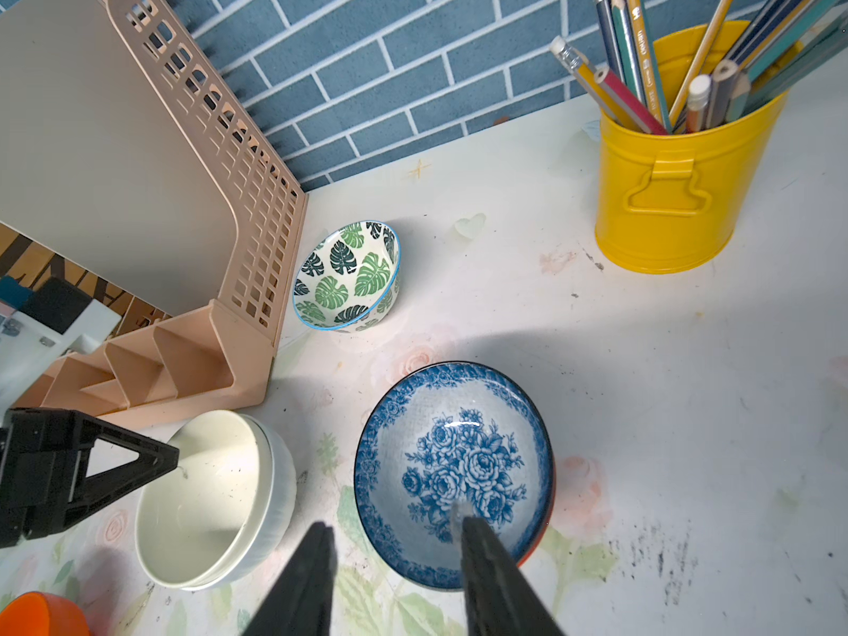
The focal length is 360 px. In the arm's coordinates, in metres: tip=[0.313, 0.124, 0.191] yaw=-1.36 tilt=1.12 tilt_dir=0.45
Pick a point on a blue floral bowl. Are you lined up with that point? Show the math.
Blue floral bowl: pixel (455, 438)
Going straight down, the gripper lands at: (511, 569)
Gap right in the picture ≈ -0.020 m
Gap up in the picture ≈ 0.073 m
Picture right, in the arm's axes = (cos(yaw), sin(yaw)) = (cos(-1.36), sin(-1.36)) = (0.209, -0.978)
Picture up, in the arm's axes = (-sin(yaw), cos(yaw)) = (0.978, 0.209)
Move = gap right × picture right + gap up × picture up = -0.020 × (0.209, -0.978) + 0.073 × (0.978, 0.209) = (0.067, 0.035) m
Target = tip + move = (0.313, 0.124) + (0.067, 0.035) = (0.380, 0.159) m
Distance to move = √(0.067² + 0.035²) = 0.076 m
Lined up (within 0.02 m)? 0.076 ≥ 0.02, so no
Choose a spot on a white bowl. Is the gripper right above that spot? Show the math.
White bowl: pixel (214, 511)
Going straight down, the gripper lands at: (511, 569)
Gap right in the picture ≈ -0.233 m
Gap up in the picture ≈ 0.040 m
Picture right, in the arm's axes = (cos(yaw), sin(yaw)) = (cos(-1.36), sin(-1.36)) = (0.209, -0.978)
Picture up, in the arm's axes = (-sin(yaw), cos(yaw)) = (0.978, 0.209)
Move = gap right × picture right + gap up × picture up = -0.233 × (0.209, -0.978) + 0.040 × (0.978, 0.209) = (-0.010, 0.236) m
Target = tip + move = (0.313, 0.124) + (-0.010, 0.236) = (0.303, 0.360) m
Distance to move = √((-0.010)² + 0.236²) = 0.236 m
Lined up (within 0.02 m)? 0.236 ≥ 0.02, so no
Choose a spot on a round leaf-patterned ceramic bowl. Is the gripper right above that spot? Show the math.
Round leaf-patterned ceramic bowl: pixel (345, 283)
Going straight down, the gripper lands at: (511, 569)
Gap right in the picture ≈ -0.135 m
Gap up in the picture ≈ 0.260 m
Picture right, in the arm's axes = (cos(yaw), sin(yaw)) = (cos(-1.36), sin(-1.36)) = (0.209, -0.978)
Picture up, in the arm's axes = (-sin(yaw), cos(yaw)) = (0.978, 0.209)
Move = gap right × picture right + gap up × picture up = -0.135 × (0.209, -0.978) + 0.260 × (0.978, 0.209) = (0.226, 0.186) m
Target = tip + move = (0.313, 0.124) + (0.226, 0.186) = (0.539, 0.310) m
Distance to move = √(0.226² + 0.186²) = 0.293 m
Lined up (within 0.02 m)? 0.293 ≥ 0.02, so no
